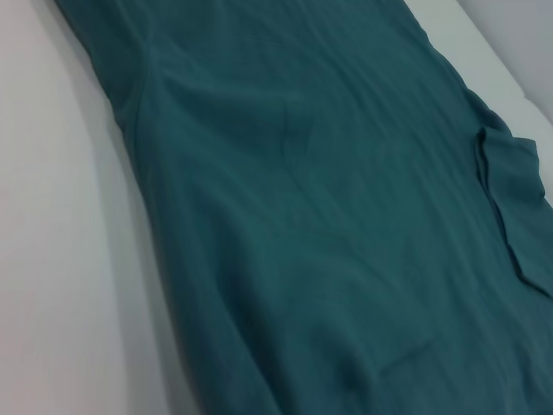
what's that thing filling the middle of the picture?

it's a piece of dark teal fabric, probably a garment like a shirt.

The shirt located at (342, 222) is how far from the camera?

12.8 in.

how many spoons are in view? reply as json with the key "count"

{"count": 0}

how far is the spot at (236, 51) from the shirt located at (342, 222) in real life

5.1 in.

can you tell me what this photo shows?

a close-up of a dark teal cloth item, likely a garment, lying slightly wrinkled on a pale surface.

